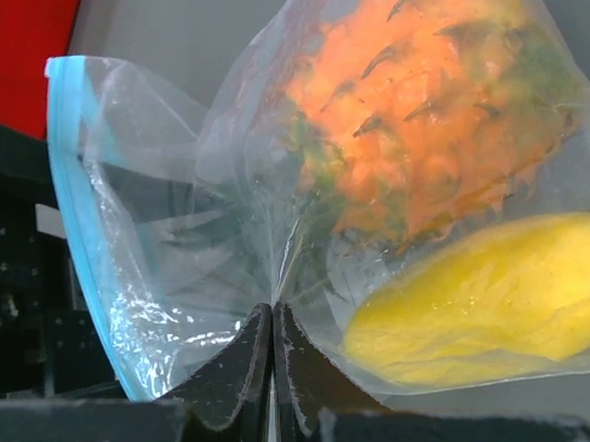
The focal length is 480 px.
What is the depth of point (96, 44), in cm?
40.3
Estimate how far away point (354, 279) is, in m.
0.204
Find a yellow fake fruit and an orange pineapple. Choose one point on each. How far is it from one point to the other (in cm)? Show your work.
Yellow fake fruit: at (528, 291), depth ~ 18.6 cm
Orange pineapple: at (434, 97), depth ~ 17.9 cm
Gap in the image plane ~ 8.4 cm
Depth gap = 18.6 - 17.9 = 0.7 cm
Straight-line distance = sqrt(gap in the image plane**2 + depth gap**2) = sqrt(8.4**2 + 0.7**2) = 8.4 cm
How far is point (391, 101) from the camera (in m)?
0.180
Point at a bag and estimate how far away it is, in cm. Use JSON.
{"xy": [399, 170], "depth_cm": 18.3}
